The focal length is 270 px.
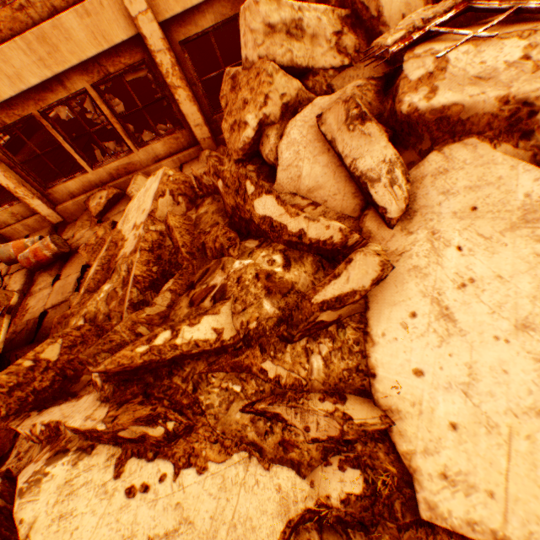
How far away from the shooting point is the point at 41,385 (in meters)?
3.47

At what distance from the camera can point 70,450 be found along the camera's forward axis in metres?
2.61

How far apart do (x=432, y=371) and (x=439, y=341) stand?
304 millimetres

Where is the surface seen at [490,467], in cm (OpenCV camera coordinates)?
(182, 162, 222)

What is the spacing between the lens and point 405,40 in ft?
12.2

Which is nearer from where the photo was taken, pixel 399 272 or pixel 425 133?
pixel 399 272

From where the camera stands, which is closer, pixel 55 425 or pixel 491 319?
pixel 491 319

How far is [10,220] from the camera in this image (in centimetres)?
781

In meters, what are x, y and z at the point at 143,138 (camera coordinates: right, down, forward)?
(-4.12, -4.28, 8.81)

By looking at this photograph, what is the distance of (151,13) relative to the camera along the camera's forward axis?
507 centimetres

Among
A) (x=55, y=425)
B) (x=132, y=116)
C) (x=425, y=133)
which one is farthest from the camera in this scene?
(x=132, y=116)

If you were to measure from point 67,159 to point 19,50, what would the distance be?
5625 mm

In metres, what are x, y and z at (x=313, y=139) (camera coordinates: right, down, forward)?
(0.67, -2.00, 4.15)

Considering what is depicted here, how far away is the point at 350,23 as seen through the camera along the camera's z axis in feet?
15.8

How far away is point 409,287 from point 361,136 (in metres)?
1.99

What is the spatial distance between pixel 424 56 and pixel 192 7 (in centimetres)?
451

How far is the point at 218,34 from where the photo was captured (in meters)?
11.3

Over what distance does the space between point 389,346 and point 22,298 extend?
26.1ft

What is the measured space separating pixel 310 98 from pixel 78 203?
6.92 m

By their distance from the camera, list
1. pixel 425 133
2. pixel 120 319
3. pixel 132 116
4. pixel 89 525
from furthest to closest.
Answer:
pixel 132 116
pixel 120 319
pixel 425 133
pixel 89 525

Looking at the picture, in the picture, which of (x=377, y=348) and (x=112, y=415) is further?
(x=377, y=348)

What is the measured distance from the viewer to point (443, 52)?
3238mm

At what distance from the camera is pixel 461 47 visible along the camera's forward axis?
3.21 meters
